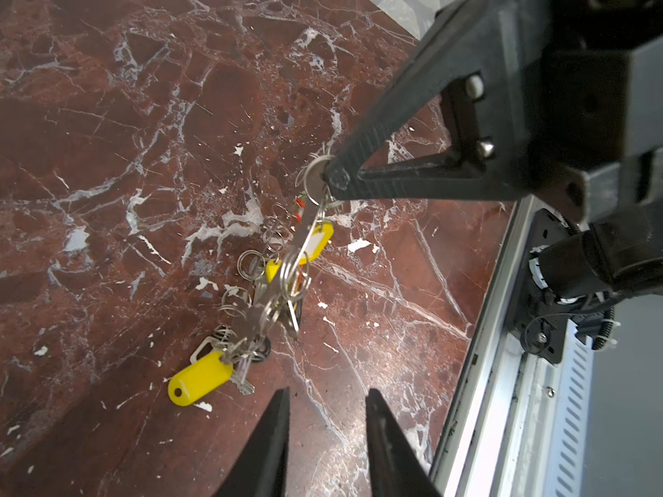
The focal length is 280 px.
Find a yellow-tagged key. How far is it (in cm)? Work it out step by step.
Position in the image: (208, 373)
Endpoints: (190, 365), (208, 392)
Size in the image = sqrt((208 - 190)**2 + (392 - 365)**2) = 32 px
Actual size ~ 2.2 cm
Distance = focal length * actual size / size in the image = 280 * 2.2 / 32 = 19.2 cm
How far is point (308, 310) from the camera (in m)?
0.255
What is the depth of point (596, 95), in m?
0.079
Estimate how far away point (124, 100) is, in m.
0.278
